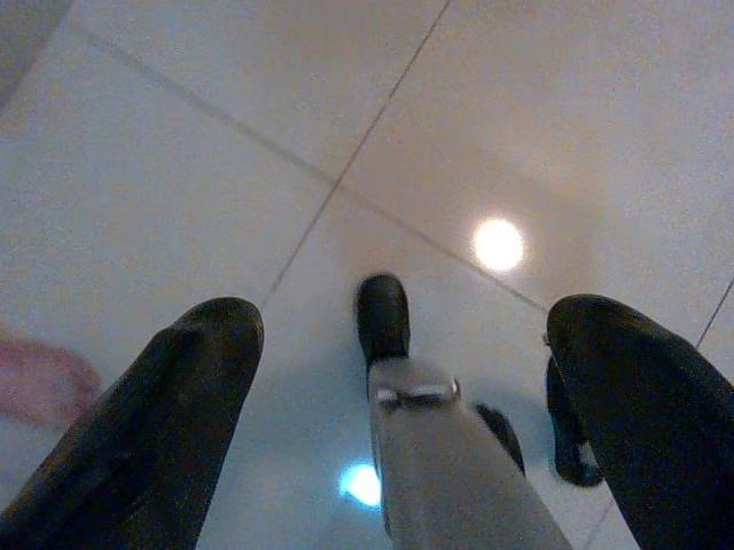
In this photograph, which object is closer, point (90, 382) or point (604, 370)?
point (604, 370)

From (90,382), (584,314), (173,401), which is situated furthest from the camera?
(90,382)

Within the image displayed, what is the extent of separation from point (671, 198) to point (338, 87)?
50.0cm

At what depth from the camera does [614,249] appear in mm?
666

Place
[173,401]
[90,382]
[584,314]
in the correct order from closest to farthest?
1. [173,401]
2. [584,314]
3. [90,382]

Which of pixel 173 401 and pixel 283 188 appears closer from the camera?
pixel 173 401

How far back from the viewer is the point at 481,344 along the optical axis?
65.7 centimetres

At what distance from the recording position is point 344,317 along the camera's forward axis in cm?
63.9

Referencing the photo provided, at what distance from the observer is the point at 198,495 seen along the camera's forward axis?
2.96 inches

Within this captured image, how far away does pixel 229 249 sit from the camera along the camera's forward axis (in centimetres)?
63.2

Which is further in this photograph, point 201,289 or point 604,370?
point 201,289

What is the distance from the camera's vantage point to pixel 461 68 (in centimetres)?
64.3

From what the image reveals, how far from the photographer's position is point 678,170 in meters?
0.67

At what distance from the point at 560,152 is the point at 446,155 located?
16.3 cm

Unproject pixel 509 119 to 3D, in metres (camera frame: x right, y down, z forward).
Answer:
(0.193, -0.215, 0.650)

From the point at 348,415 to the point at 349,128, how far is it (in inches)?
15.48

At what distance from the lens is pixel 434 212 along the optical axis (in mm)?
644

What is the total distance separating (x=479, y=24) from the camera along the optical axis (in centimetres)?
64.4

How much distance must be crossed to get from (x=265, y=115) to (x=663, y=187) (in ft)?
1.88

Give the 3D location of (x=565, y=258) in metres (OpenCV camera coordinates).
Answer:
(0.276, -0.022, 0.660)

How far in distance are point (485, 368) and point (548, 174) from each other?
0.29 meters

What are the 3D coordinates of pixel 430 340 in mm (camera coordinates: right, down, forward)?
(83, 93, 650)

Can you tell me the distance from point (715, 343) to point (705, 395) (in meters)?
0.78
